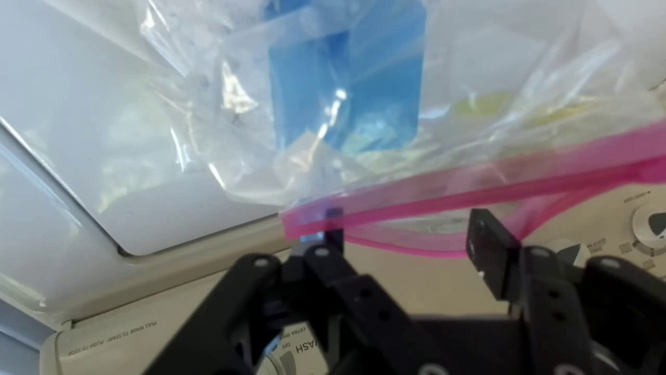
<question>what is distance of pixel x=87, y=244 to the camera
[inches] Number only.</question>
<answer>10</answer>
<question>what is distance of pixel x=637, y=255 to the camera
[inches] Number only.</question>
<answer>13</answer>
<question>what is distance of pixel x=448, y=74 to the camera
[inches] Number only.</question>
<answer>10</answer>
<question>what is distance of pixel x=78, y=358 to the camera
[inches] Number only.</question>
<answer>11</answer>
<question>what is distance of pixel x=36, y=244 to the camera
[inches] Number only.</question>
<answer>10</answer>
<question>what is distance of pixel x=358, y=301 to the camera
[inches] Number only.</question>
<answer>4</answer>
